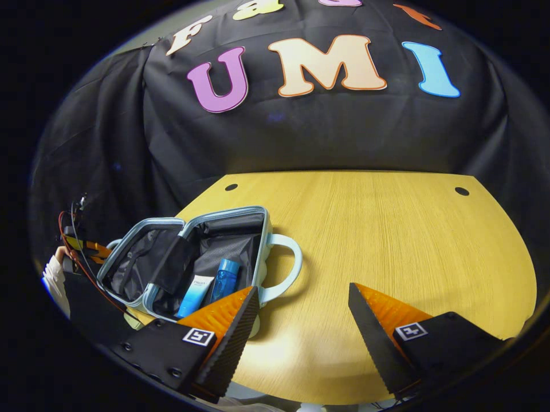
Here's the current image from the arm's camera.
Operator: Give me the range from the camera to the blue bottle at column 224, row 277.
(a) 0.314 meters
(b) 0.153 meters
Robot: (a) 0.314 meters
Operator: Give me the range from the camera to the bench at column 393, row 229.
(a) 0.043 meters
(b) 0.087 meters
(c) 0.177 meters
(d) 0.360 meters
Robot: (d) 0.360 meters
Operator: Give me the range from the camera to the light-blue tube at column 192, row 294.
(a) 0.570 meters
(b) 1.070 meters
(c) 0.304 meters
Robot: (c) 0.304 meters
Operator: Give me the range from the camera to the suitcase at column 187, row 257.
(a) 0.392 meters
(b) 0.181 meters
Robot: (a) 0.392 meters
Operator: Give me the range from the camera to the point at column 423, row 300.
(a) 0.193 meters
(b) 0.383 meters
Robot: (a) 0.193 meters
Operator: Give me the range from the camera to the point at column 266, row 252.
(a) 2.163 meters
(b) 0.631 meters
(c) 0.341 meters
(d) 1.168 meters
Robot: (c) 0.341 meters
